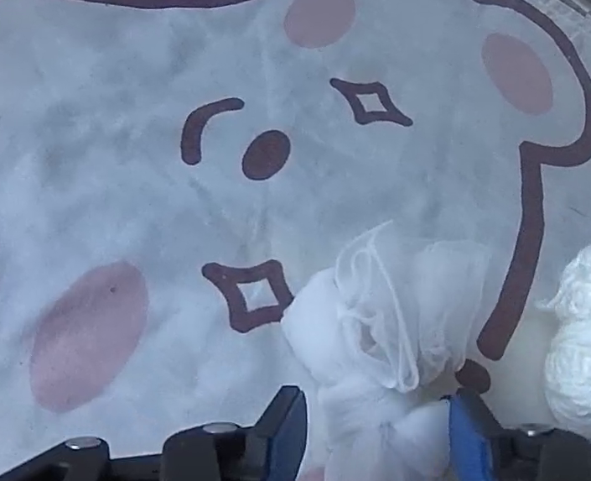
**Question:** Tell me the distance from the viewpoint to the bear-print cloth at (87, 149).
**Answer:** That's 21 centimeters.

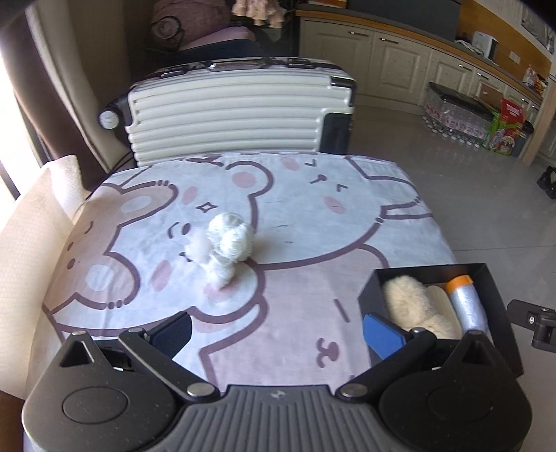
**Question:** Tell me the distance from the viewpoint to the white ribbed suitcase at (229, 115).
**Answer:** That's 45 centimeters.

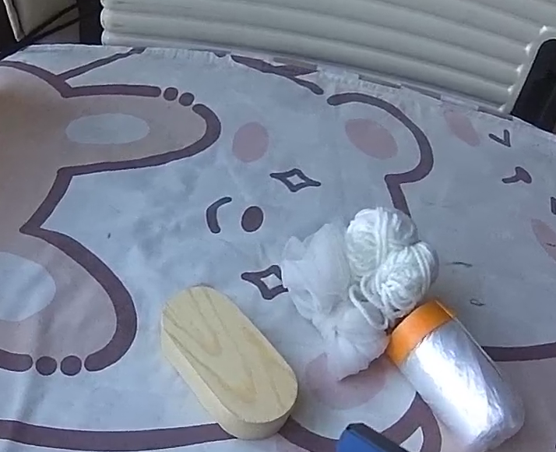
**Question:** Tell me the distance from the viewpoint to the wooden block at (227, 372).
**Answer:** That's 29 centimeters.

